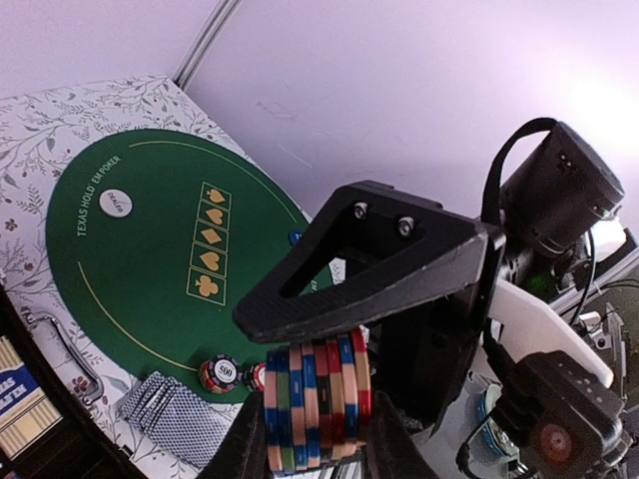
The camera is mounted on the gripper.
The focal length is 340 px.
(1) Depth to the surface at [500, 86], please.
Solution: 528 millimetres
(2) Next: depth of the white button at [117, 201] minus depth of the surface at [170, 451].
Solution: 135 millimetres
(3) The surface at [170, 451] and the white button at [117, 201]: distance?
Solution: 320 millimetres
